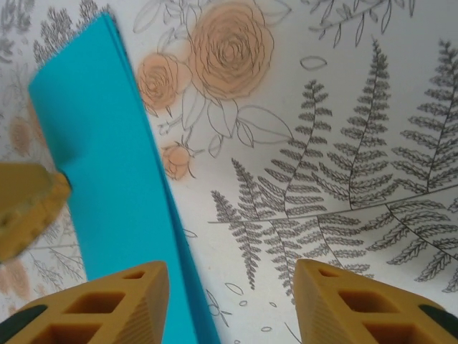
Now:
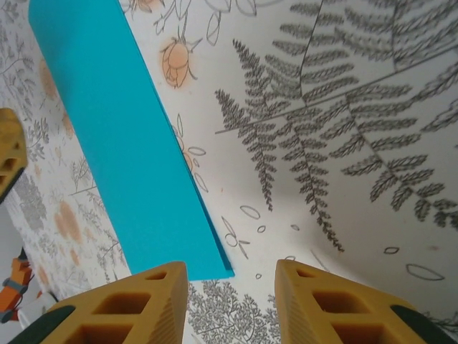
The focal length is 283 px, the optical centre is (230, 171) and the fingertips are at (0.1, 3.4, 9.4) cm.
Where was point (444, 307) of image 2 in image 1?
out of view
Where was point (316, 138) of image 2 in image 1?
[294, 241]
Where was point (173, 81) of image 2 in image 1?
[171, 174]
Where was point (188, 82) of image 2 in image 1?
[187, 179]
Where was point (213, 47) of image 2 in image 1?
[214, 158]
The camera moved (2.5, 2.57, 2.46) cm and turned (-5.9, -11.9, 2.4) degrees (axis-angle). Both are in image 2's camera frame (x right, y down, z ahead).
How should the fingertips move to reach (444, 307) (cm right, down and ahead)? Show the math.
Match in image 1: out of view, so can't triangulate
Depth by eye: about 7.7 cm
Right of the camera = (x - centre x) * depth / focal length = (444 - 230) * 7.7 / 283 = 5.8 cm
Down from the camera = (y - centre y) * depth / focal length = (307 - 171) * 7.7 / 283 = 3.7 cm
Offset = (right, down, depth) - fingertips = (5.8, 3.7, 7.7) - (0.1, 3.4, 9.4) = (5.7, 0.3, -1.7) cm
Is that point where the fingertips would close? no
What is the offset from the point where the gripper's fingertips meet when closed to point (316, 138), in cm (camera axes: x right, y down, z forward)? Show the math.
Match in image 1: (294, 241)
Lens distortion: small
With the camera's turn undone = (294, 241) rotated by (5.9, 11.9, -2.4) degrees = (360, 210)
Disparity in y = 210 - 138 = 72 px
Pixels from centre = 210 - 171 = 39 px
Depth = (focal length * move down - pixels from centre * move ahead) / disparity = (283 * 2.57 - 39 * 2.46) / 72 = (727.31 - 95.94) / 72 = 631.37 / 72 = 8.8 cm
Right of the camera = (x - centre x) * depth / focal length = (316 - 230) * 8.8 / 283 = 2.7 cm
Down from the camera = (y - centre y) * depth / focal length = (138 - 171) * 8.8 / 283 = -1.0 cm
Offset = (right, down, depth) - fingertips = (2.7, -1.0, 8.8) - (0.1, 3.4, 9.4) = (2.6, -4.4, -0.6) cm
Is that point where the fingertips would close? no
